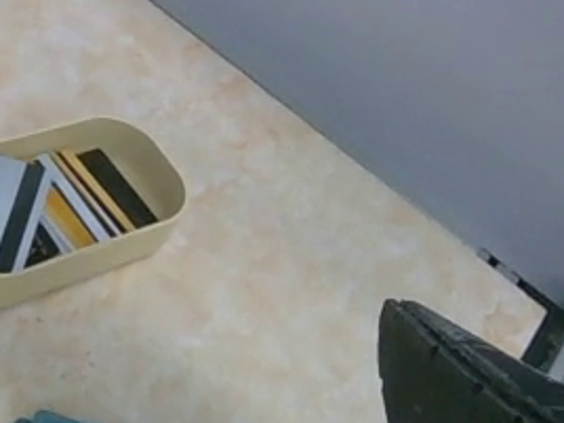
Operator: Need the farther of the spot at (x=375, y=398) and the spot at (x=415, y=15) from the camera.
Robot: spot at (x=415, y=15)
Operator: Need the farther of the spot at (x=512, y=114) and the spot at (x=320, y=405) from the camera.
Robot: spot at (x=512, y=114)
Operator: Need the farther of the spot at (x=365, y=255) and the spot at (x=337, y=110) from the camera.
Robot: spot at (x=337, y=110)
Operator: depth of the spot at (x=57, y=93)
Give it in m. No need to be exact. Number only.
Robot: 0.70
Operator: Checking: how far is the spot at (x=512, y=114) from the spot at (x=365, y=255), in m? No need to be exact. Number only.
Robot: 0.18
